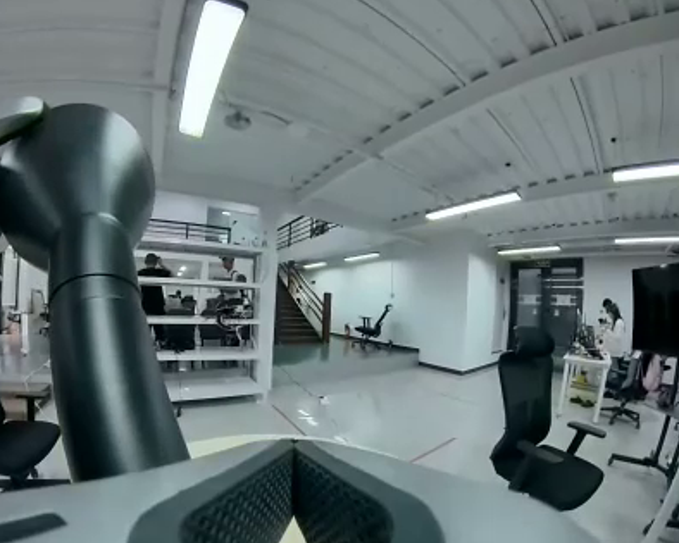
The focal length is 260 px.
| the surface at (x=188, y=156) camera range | 9.0 feet |
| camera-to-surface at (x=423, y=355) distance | 18.2 feet |
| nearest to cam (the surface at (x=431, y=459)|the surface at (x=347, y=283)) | the surface at (x=431, y=459) |
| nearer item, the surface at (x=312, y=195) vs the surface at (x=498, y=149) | the surface at (x=498, y=149) |
